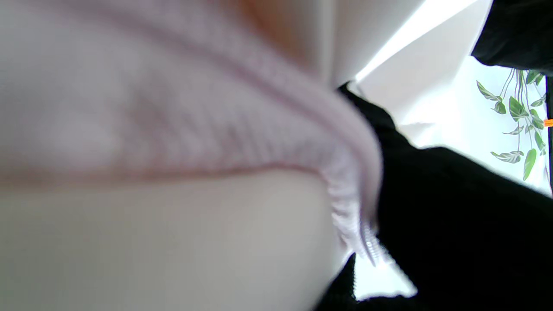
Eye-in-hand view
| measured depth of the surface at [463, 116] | 62.8 cm. |
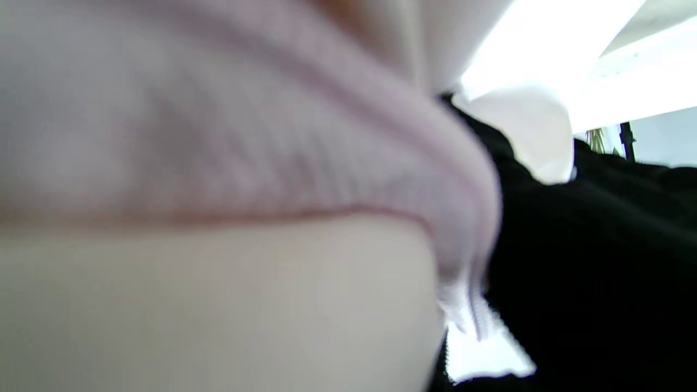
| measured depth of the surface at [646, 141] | 85.6 cm. |
